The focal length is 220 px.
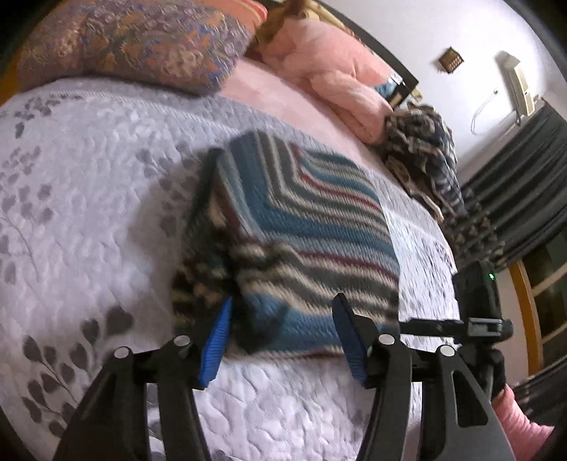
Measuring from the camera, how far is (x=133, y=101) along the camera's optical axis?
24.7cm

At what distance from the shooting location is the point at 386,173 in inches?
28.03

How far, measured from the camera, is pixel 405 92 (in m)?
1.316

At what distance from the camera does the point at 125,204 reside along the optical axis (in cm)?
18.1

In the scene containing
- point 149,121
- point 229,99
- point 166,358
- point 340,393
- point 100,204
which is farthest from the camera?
point 229,99

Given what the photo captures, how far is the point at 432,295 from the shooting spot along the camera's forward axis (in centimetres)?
43.5

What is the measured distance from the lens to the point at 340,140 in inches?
24.33

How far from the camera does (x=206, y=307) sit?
0.500ft

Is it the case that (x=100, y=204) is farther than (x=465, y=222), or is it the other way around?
(x=465, y=222)

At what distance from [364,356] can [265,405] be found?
0.135 meters

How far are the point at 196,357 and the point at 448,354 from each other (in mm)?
95

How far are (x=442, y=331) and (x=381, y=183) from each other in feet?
1.700

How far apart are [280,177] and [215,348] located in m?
0.168

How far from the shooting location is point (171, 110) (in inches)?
11.12

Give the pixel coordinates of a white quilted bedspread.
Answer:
(88, 198)

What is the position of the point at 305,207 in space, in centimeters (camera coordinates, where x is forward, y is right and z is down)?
(20.2, 2.1, -3.2)

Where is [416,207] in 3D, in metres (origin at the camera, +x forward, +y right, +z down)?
(0.704, 0.503, -0.126)

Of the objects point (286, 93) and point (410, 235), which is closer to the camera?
point (410, 235)
